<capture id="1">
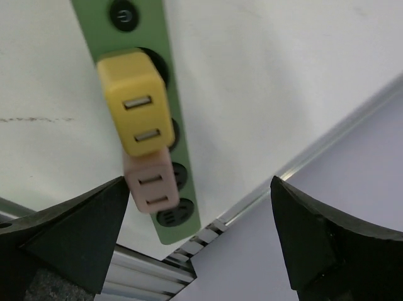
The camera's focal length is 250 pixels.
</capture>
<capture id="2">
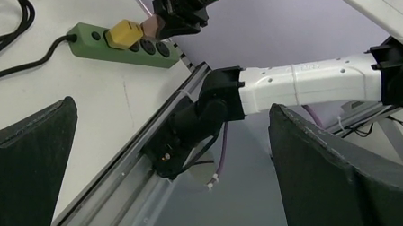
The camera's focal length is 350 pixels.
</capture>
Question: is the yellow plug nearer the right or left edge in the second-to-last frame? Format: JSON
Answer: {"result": "left"}

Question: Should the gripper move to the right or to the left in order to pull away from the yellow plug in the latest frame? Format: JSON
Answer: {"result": "right"}

